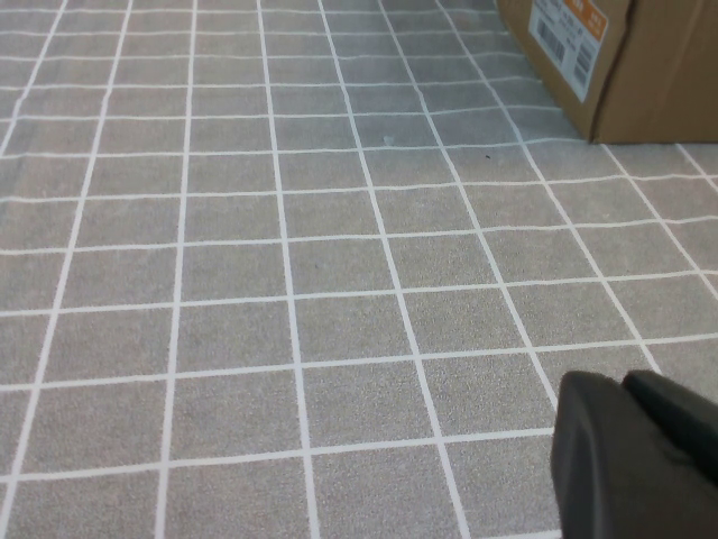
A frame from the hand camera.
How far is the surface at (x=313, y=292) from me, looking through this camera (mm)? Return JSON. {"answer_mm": 301}
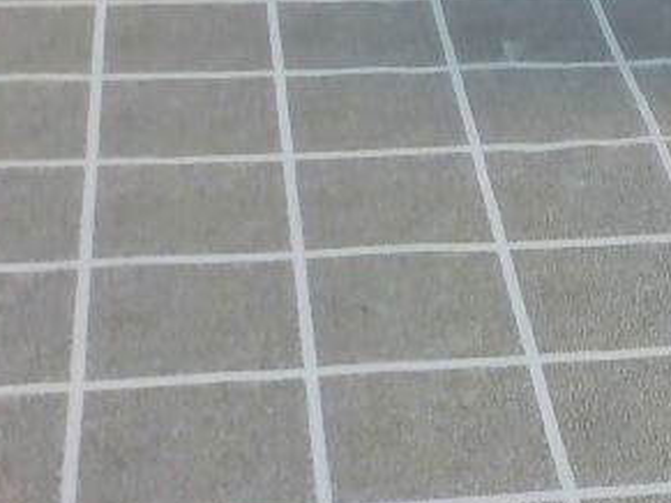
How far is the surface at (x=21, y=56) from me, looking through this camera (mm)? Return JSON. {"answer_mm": 394}
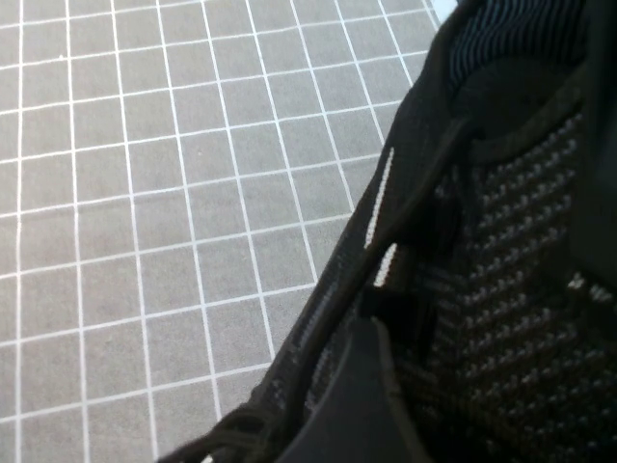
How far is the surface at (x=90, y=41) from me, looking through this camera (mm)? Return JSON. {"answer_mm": 497}
